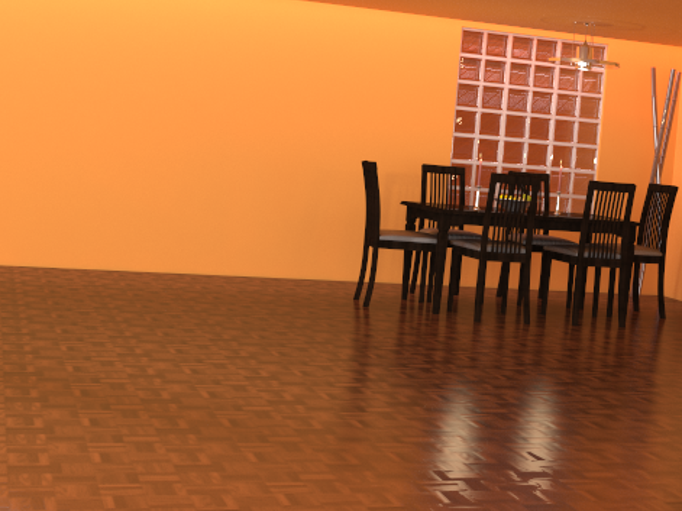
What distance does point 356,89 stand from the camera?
324 inches

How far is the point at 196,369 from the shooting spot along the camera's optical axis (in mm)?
4933

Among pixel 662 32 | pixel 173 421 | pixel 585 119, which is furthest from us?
pixel 585 119

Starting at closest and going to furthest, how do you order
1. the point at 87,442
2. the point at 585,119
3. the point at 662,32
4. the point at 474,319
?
the point at 87,442 < the point at 474,319 < the point at 662,32 < the point at 585,119

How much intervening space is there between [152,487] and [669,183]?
20.6 ft

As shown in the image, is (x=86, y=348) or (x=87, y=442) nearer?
(x=87, y=442)

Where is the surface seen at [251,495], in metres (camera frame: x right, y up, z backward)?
(-0.22, -0.60, -3.30)

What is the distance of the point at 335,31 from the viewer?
321 inches

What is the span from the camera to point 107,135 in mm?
7860

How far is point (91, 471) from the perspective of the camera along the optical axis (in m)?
3.44

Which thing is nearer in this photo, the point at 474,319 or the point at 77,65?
the point at 474,319

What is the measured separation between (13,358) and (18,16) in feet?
10.9

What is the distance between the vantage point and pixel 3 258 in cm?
779

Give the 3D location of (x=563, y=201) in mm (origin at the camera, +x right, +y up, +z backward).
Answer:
(1524, 364, -8688)

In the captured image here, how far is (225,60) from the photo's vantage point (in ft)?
26.2

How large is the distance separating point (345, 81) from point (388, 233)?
147 centimetres

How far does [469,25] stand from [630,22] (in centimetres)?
148

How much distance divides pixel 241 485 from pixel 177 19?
4.99 m

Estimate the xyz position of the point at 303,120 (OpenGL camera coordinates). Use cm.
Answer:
(-24, 85, -815)

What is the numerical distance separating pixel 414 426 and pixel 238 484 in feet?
3.15

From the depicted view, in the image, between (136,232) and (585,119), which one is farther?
(585,119)

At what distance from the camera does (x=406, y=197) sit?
27.5ft

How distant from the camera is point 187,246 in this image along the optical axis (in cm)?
805
